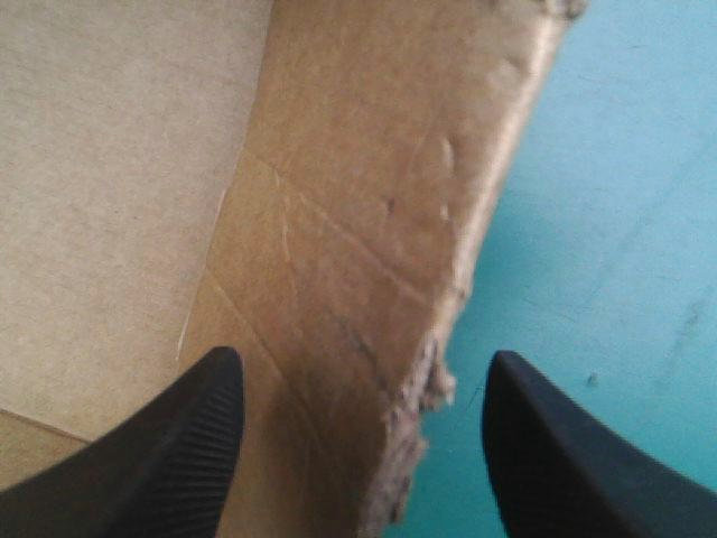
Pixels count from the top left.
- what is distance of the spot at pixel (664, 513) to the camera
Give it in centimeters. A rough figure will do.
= 7
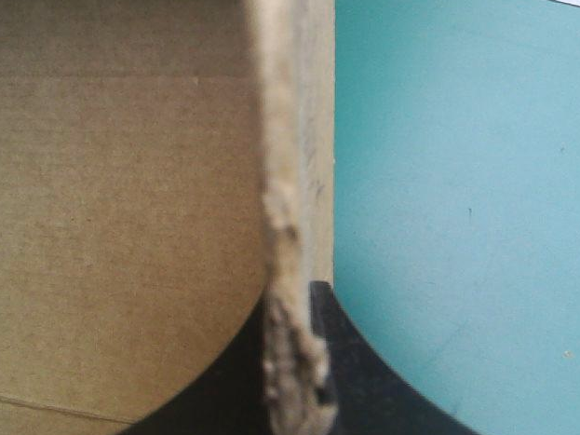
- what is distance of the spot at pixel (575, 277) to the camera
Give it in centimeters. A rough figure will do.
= 34
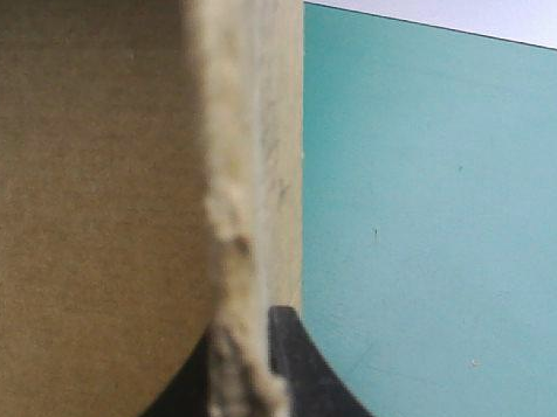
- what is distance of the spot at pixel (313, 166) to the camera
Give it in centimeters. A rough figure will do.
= 48
